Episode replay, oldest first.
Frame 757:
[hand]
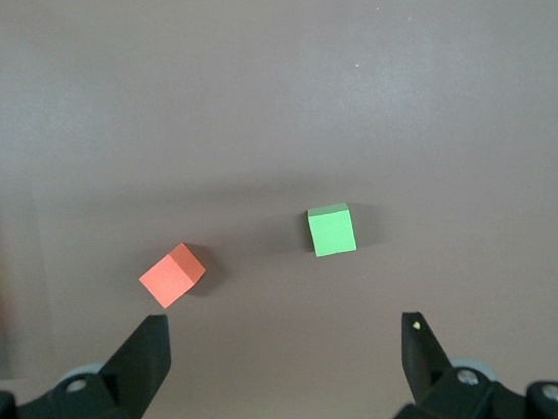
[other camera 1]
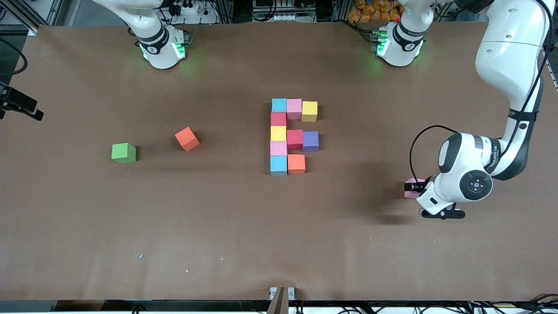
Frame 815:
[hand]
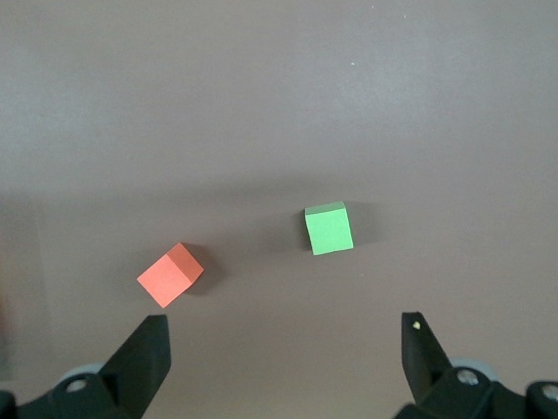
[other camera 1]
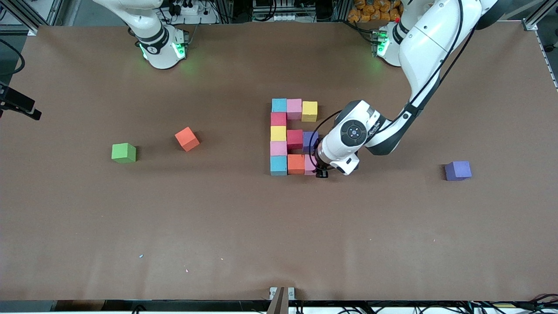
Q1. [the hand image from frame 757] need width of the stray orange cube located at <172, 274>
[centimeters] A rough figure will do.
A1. roughly 8 centimeters

